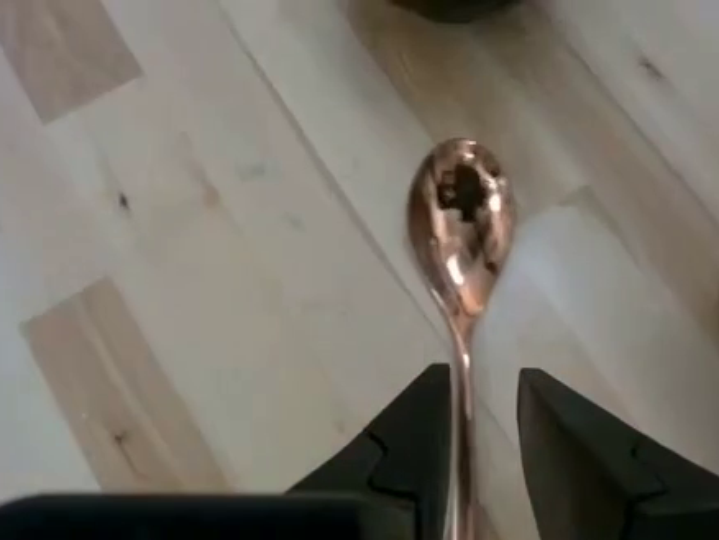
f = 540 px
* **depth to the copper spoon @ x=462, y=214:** 20.2 cm
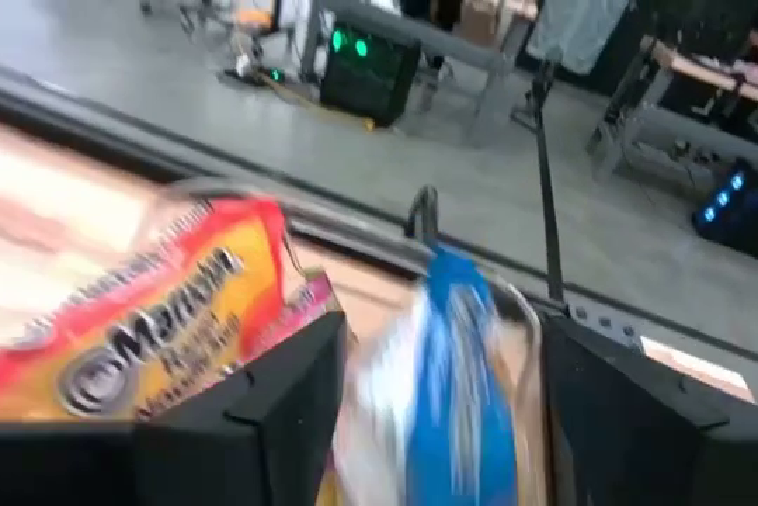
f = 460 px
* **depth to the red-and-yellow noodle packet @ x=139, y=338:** 14.9 cm
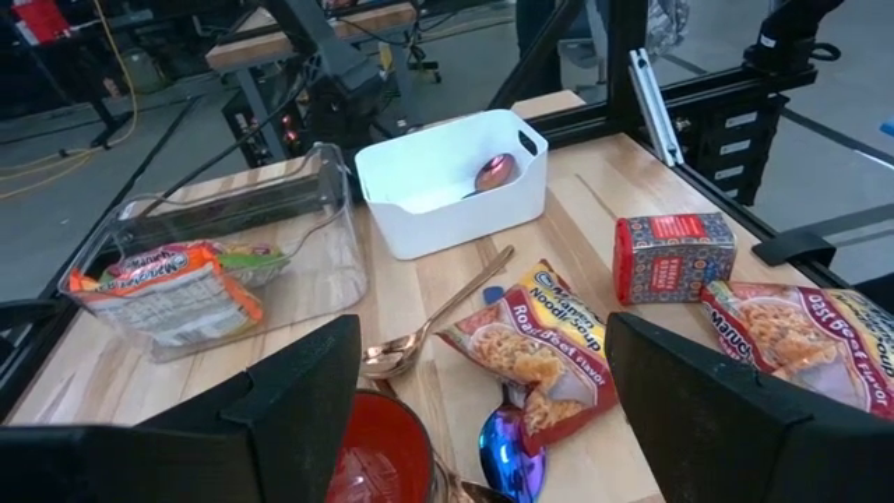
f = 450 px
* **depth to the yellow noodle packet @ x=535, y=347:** 30.9 cm
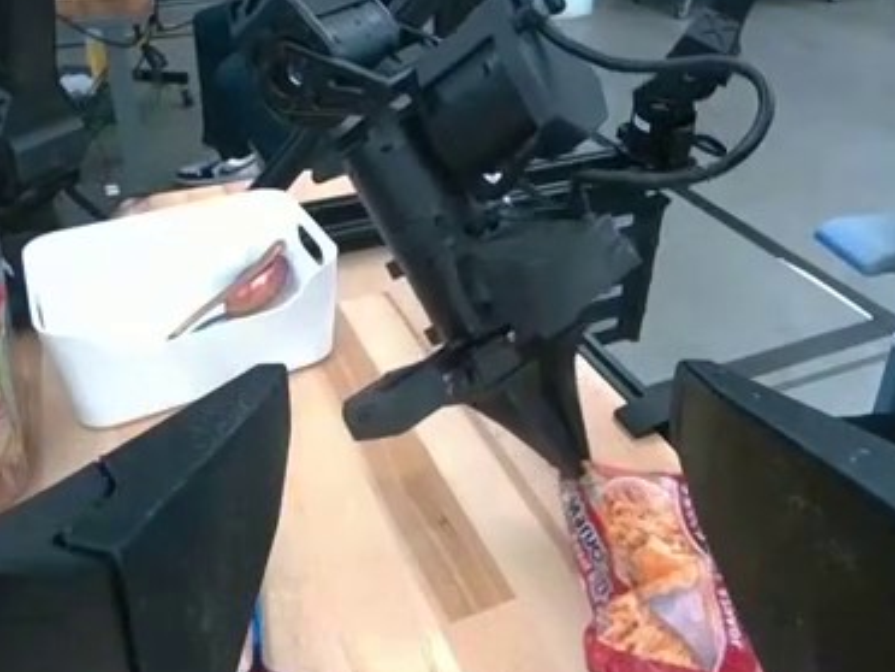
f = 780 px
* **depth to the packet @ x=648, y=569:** 36.2 cm
